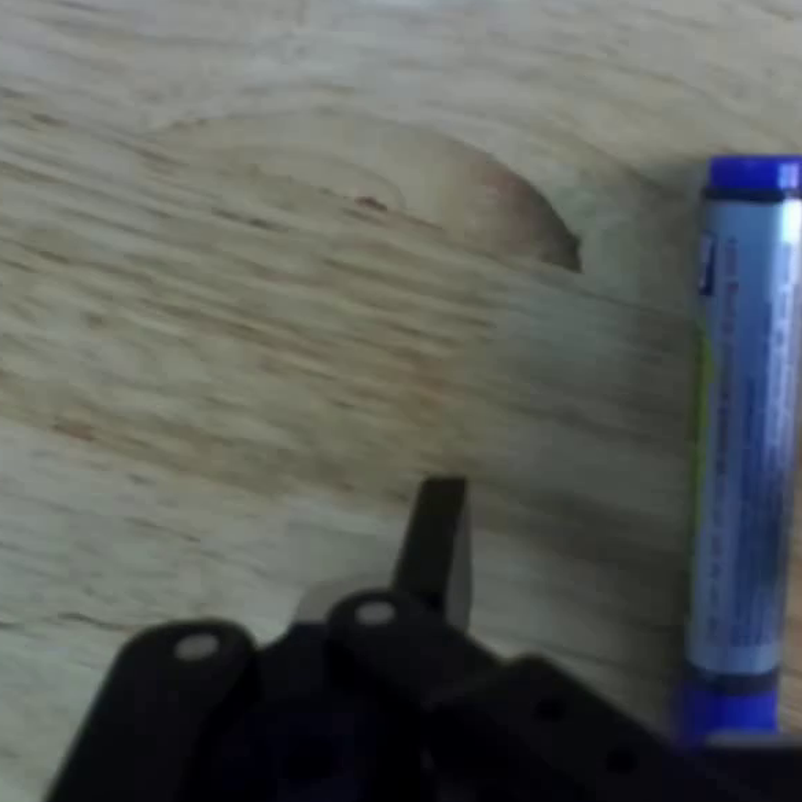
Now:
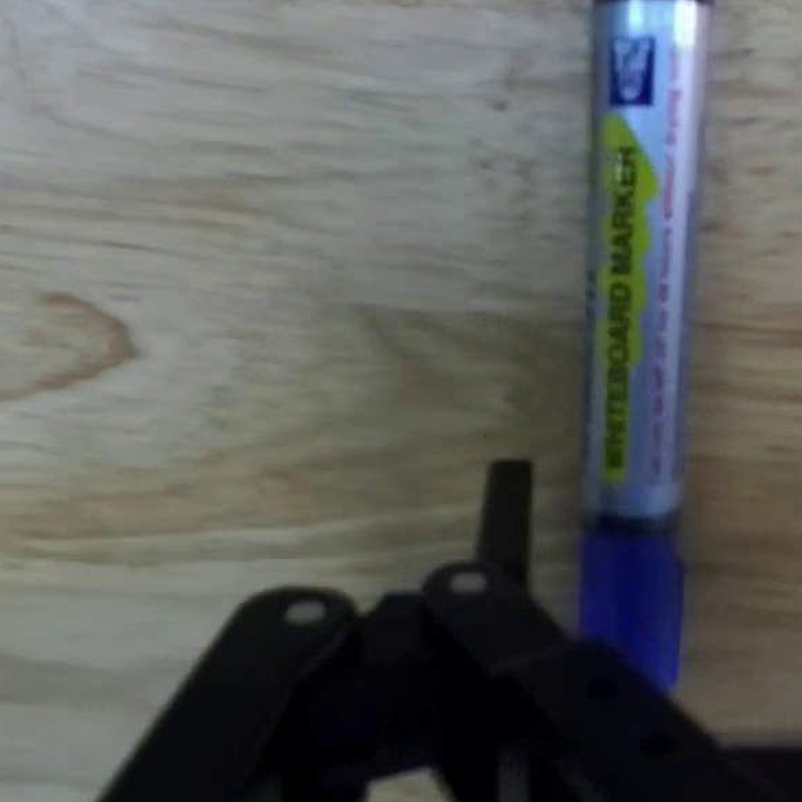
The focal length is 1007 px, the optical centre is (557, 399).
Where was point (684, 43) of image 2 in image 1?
moved
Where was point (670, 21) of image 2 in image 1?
moved
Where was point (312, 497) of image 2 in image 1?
out of view
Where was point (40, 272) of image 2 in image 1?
out of view
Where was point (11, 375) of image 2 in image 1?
out of view
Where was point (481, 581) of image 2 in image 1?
on the gripper
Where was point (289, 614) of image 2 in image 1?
on the gripper
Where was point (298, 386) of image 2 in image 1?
out of view
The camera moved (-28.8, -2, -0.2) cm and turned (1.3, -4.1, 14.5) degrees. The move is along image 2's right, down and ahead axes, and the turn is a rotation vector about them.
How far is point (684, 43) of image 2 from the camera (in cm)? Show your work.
Same point in image 1: it moved, so can't triangulate
Depth by eye ≈ 15.7 cm
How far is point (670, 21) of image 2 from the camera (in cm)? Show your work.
Same point in image 1: it moved, so can't triangulate
Depth by eye ≈ 15.5 cm
